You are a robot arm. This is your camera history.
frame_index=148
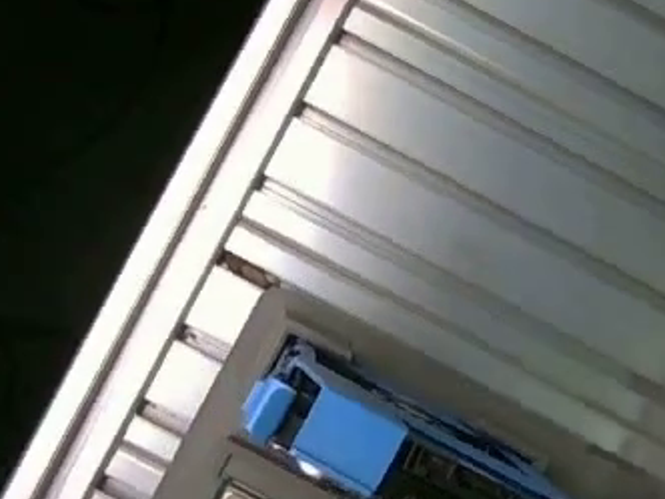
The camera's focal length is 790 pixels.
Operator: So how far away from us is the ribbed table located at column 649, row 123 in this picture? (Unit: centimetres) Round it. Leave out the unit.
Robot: 38
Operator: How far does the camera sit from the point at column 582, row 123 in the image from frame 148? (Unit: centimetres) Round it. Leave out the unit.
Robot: 38
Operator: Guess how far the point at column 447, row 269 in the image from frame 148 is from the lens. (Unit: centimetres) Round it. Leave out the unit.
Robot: 37
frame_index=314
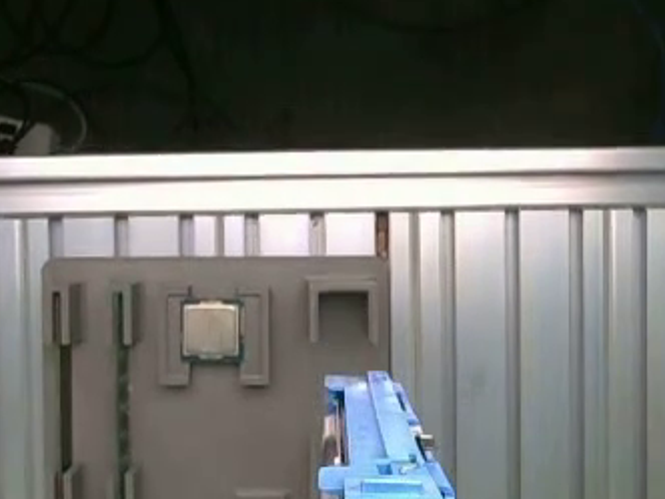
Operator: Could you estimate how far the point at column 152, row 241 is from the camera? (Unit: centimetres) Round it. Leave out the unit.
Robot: 48
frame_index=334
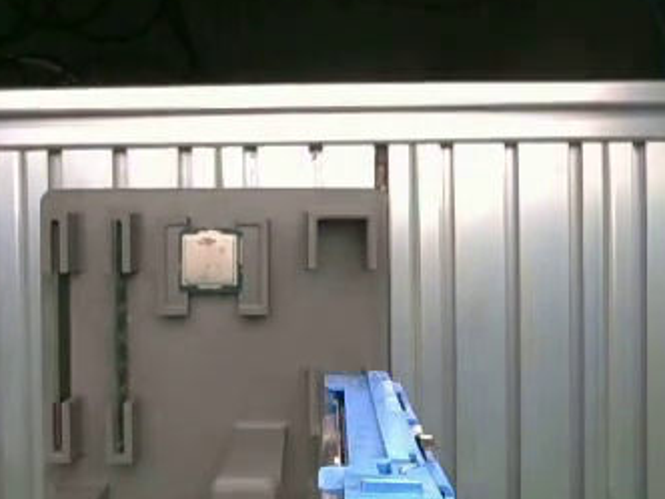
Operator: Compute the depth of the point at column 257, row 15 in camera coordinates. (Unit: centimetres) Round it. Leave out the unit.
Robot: 129
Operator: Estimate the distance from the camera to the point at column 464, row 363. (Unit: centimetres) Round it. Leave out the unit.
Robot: 48
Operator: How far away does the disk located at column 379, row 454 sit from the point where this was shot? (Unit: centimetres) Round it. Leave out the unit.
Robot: 17
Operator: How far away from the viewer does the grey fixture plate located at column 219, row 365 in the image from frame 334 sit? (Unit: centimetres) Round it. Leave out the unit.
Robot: 47
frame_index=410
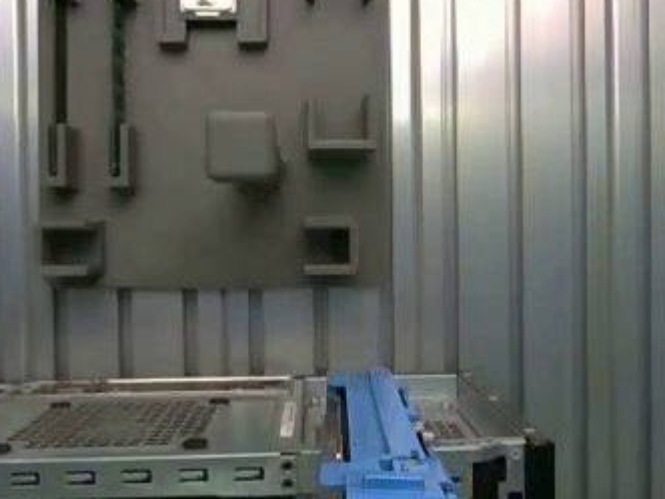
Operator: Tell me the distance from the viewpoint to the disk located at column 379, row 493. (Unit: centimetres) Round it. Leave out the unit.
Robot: 14
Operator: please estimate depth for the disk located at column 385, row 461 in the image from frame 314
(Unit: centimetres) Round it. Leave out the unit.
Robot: 16
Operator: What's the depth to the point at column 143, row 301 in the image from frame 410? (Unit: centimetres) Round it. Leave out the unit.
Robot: 47
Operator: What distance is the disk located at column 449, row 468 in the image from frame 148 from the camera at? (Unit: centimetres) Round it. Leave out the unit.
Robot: 22
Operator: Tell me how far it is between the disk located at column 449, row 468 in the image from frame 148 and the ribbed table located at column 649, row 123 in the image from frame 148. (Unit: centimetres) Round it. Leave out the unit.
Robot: 23
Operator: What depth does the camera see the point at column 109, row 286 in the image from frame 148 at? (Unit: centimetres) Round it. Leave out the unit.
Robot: 118
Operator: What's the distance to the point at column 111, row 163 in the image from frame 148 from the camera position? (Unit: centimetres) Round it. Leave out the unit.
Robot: 118
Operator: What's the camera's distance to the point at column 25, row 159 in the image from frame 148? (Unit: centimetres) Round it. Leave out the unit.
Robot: 117
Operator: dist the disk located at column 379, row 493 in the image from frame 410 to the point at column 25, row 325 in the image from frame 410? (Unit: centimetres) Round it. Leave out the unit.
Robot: 39
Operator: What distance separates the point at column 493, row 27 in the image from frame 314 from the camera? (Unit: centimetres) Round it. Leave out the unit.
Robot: 129
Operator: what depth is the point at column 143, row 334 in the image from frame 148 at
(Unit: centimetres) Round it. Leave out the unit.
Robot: 37
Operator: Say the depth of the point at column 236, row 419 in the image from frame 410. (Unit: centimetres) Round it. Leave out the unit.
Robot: 36
